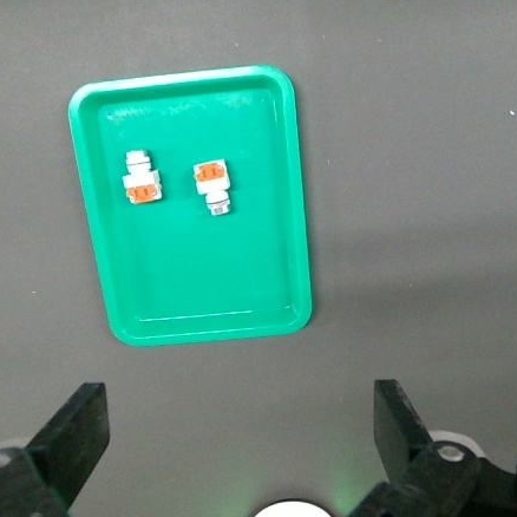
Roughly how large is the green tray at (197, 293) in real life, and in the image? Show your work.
Actual size ≈ 33.1 cm
Edges: (178, 73), (207, 340)
Size in pixels = √((207 − 178)² + (340 − 73)²) = 269 px
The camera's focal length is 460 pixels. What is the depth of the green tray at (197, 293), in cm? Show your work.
Distance = focal length × actual size ÷ size in pixels = 460 × 33.1 ÷ 269 = 56.6 cm
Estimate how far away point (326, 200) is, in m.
0.58
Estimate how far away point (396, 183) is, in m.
0.57
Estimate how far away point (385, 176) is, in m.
0.57
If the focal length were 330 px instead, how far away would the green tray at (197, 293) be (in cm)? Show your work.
Distance = focal length × actual size ÷ size in pixels = 330 × 33.1 ÷ 269 = 40.6 cm
